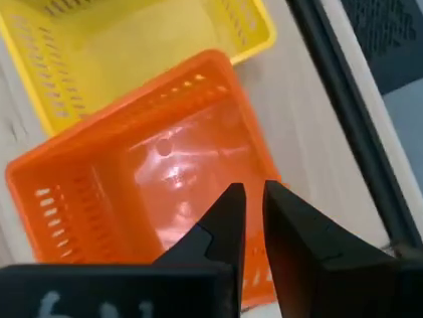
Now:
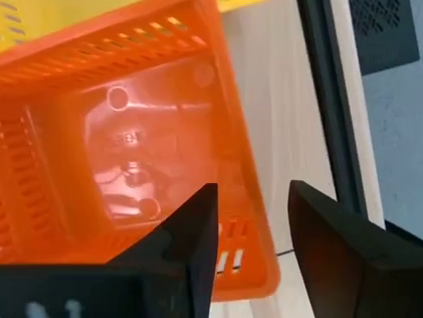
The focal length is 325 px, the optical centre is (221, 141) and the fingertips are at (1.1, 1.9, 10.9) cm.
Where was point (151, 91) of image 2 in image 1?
[190, 137]
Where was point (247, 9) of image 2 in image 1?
[259, 54]
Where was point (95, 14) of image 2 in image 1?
[137, 86]
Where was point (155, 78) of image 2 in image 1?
[192, 125]
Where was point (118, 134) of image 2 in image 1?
[167, 179]
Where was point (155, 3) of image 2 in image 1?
[183, 68]
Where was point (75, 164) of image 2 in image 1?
[135, 210]
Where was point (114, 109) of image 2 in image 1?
[161, 157]
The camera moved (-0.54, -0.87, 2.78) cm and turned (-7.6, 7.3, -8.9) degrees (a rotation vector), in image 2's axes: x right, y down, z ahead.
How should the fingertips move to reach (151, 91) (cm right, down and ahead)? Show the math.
Match in image 1: (190, 137)
Lens distortion: small
Corrected for the turn = (190, 137) rotated by (7.6, -7.3, 8.9) degrees = (151, 85)
Parallax in y = 85 - 91 = -6 px, too small to triangulate
Depth by eye: about 20.3 cm
Right of the camera = (x - centre x) * depth / focal length = (151 - 221) * 20.3 / 325 = -4.4 cm
Down from the camera = (y - centre y) * depth / focal length = (91 - 141) * 20.3 / 325 = -3.1 cm
Offset = (right, down, depth) - fingertips = (-4.4, -3.1, 20.3) - (1.1, 1.9, 10.9) = (-5.5, -5.0, 9.4) cm
Between the fingers? no
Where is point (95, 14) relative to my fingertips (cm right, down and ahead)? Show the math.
Match in image 1: (137, 86)
Lens distortion: small
Corrected for the turn = (137, 86) rotated by (7.6, -7.3, 8.9) degrees = (101, 20)
Parallax in x = 101 - 95 = 6 px, too small to triangulate
Depth by eye: about 22.0 cm
Right of the camera = (x - centre x) * depth / focal length = (95 - 221) * 22.0 / 325 = -8.5 cm
Down from the camera = (y - centre y) * depth / focal length = (14 - 141) * 22.0 / 325 = -8.6 cm
Offset = (right, down, depth) - fingertips = (-8.5, -8.6, 22.0) - (1.1, 1.9, 10.9) = (-9.6, -10.5, 11.1) cm
Between the fingers? no
